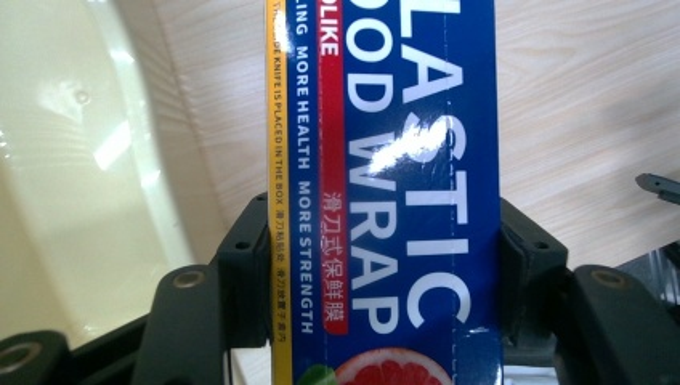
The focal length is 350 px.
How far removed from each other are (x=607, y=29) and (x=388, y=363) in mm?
404

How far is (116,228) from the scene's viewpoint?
280 mm

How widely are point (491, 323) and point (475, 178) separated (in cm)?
3.4

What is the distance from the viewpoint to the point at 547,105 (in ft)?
1.098

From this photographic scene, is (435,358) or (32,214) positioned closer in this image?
(435,358)

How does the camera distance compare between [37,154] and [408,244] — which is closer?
[408,244]

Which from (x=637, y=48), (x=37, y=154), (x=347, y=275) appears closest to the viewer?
(x=347, y=275)

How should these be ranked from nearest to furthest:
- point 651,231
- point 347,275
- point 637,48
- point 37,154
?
point 347,275
point 37,154
point 637,48
point 651,231

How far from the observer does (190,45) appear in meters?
0.267

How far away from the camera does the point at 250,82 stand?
0.281 metres

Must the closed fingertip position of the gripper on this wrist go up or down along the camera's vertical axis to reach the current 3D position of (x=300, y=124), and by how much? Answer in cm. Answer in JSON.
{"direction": "up", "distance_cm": 2.3}

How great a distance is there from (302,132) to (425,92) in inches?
1.21

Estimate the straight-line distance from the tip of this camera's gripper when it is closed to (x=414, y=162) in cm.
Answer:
3.6

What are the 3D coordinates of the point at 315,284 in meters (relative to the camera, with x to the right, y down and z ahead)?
(-0.006, 0.021, 0.078)

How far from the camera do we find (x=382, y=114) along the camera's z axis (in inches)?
3.19

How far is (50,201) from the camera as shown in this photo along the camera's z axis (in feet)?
0.874

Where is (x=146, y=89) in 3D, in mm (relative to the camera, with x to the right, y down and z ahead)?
(-82, -44, 146)

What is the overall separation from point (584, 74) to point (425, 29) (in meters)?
0.343

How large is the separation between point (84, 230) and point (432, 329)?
0.977 feet

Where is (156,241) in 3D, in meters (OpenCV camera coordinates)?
(-0.153, 0.040, 0.288)

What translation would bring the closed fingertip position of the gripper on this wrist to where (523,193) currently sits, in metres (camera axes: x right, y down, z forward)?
(0.174, -0.007, 0.234)

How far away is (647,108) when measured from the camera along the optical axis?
35.7cm

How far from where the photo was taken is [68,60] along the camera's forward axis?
255 mm

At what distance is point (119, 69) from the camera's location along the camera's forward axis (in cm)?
14.2

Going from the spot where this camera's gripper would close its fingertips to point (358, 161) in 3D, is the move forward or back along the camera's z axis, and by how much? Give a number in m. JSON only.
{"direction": "back", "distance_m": 0.033}

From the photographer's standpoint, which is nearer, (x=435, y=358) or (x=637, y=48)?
(x=435, y=358)

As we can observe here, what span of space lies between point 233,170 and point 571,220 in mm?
344
